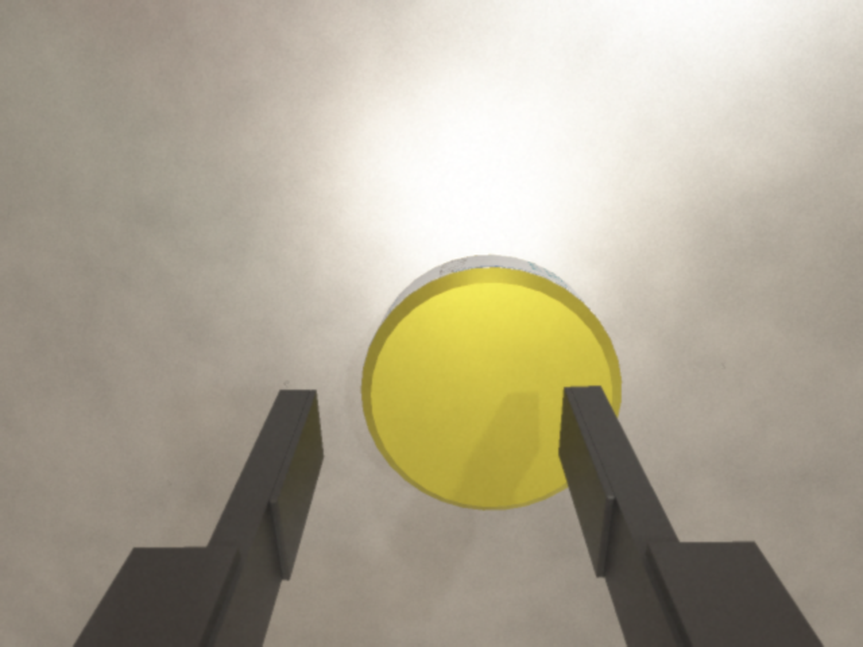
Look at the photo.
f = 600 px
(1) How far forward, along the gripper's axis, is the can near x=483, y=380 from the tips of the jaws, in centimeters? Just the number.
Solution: 3.2
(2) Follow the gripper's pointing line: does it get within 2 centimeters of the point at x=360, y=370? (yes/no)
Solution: no
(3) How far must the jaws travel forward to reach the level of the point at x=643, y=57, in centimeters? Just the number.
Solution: 7.9
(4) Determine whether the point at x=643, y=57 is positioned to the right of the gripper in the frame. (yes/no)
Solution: yes
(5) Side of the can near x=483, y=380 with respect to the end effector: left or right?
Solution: right
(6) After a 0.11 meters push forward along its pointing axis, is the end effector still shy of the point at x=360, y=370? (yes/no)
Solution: no
